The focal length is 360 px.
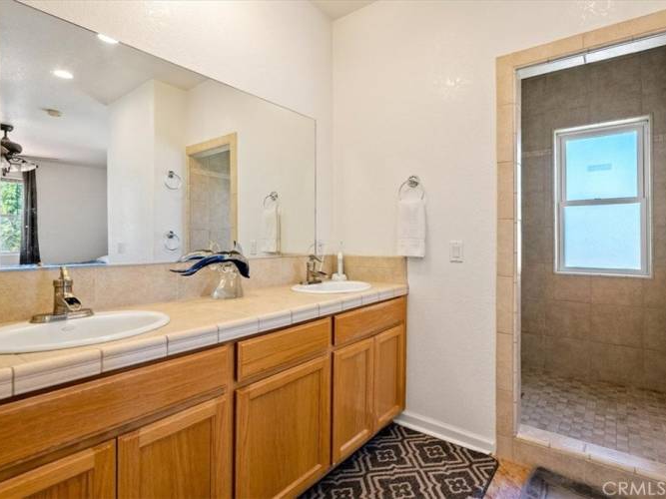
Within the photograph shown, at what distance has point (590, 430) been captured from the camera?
2.05 metres

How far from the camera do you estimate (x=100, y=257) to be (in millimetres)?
1473

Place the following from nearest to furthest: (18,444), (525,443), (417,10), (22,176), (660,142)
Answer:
1. (18,444)
2. (22,176)
3. (525,443)
4. (417,10)
5. (660,142)

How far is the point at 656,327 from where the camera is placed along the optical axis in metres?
2.58

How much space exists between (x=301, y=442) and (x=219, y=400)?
0.49 metres

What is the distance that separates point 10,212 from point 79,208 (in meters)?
0.20

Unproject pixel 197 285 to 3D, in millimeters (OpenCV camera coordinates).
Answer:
(-651, 176, 1765)

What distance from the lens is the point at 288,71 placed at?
2.25 metres

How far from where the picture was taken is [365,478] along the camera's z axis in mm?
1722

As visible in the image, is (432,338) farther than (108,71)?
Yes

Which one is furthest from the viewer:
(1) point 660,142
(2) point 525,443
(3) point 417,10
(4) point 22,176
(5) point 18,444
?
(1) point 660,142

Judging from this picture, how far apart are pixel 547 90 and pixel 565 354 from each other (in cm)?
226

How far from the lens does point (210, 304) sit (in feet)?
5.17

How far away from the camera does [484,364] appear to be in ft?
6.36

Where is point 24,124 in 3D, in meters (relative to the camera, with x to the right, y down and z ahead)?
(-1.09, -0.44, 1.32)

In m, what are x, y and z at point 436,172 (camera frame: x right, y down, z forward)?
(0.61, -0.45, 2.10)

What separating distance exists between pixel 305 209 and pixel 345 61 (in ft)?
3.58

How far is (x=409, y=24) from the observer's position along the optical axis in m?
2.21

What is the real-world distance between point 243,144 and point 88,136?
73cm

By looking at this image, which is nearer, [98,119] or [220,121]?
[98,119]

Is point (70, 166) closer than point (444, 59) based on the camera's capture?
Yes

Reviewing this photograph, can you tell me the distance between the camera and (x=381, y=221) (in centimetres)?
234

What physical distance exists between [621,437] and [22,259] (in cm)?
296
